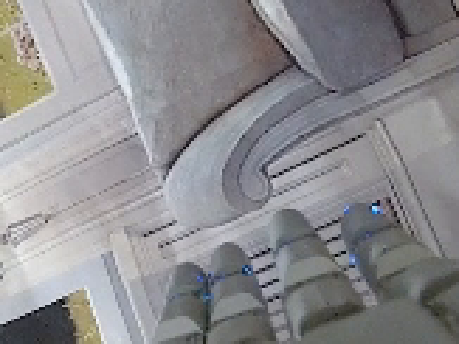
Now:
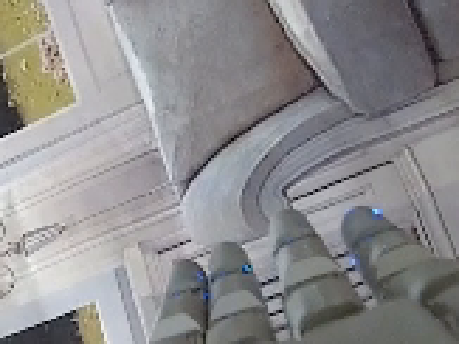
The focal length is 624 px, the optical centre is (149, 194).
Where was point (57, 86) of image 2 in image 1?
[33, 75]
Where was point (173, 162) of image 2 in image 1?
[153, 145]
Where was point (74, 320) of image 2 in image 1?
[65, 306]
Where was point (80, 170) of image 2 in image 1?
[61, 159]
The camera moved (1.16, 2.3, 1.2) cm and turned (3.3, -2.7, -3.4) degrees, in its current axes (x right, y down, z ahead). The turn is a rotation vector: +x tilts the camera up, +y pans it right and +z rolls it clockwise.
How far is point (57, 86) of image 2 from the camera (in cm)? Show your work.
Same point in image 1: (33, 75)
Lens distortion: small, but non-square pixels can throw off triangulation
Depth by eye ≈ 66.2 cm
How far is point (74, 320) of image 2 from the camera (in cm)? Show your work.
Same point in image 1: (65, 306)
Lens distortion: small, but non-square pixels can throw off triangulation
Depth by eye ≈ 63.3 cm
